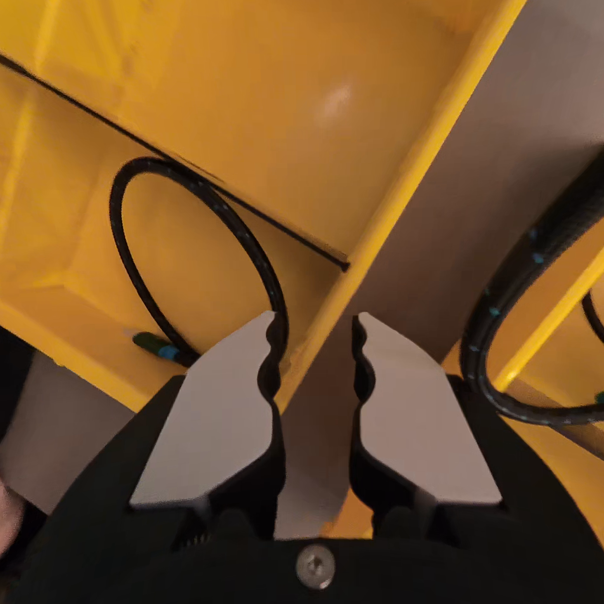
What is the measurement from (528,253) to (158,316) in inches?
9.12

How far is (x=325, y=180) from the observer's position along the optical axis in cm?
21.6

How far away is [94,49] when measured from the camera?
8.49 inches

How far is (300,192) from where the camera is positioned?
0.221m

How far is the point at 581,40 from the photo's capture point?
6.95 inches

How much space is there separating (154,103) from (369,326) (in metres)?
0.219

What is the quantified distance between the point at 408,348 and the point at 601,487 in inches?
8.28

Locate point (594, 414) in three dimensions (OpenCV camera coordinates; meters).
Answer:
(0.120, 0.047, 0.125)

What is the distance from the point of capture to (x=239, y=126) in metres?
0.226

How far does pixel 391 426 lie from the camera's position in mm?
75

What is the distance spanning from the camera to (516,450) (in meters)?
0.067

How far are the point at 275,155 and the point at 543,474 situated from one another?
21.5cm

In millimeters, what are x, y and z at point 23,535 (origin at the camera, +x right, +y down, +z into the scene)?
(-367, 312, 434)

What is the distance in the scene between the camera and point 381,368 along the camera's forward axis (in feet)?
0.309

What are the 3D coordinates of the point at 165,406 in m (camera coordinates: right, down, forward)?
(-0.034, 0.027, 0.084)

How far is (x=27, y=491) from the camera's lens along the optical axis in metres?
0.320

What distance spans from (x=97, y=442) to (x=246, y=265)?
0.691 ft
